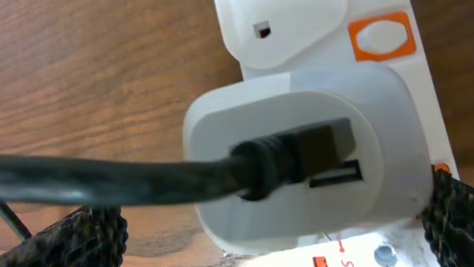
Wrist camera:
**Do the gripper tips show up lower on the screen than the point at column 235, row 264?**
no

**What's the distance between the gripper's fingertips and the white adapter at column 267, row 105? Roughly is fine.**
~4 centimetres

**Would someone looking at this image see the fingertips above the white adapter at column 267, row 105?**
no

